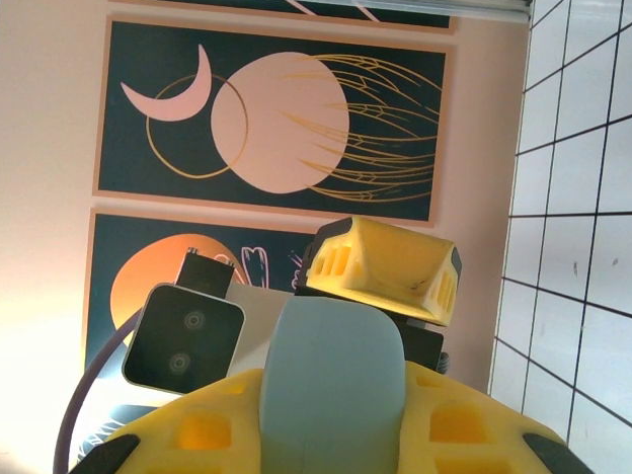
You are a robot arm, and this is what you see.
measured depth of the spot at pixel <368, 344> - 0.074 metres
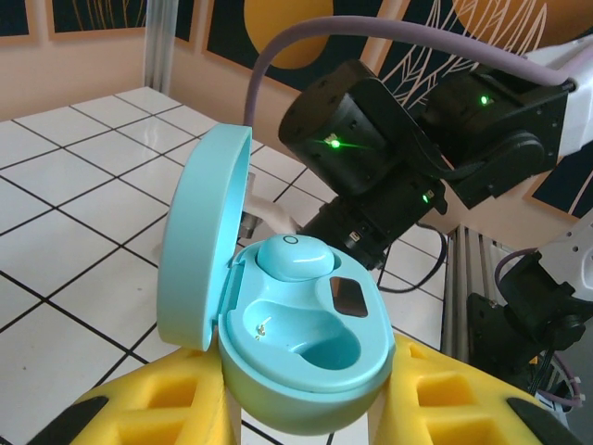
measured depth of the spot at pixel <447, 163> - 0.247 metres
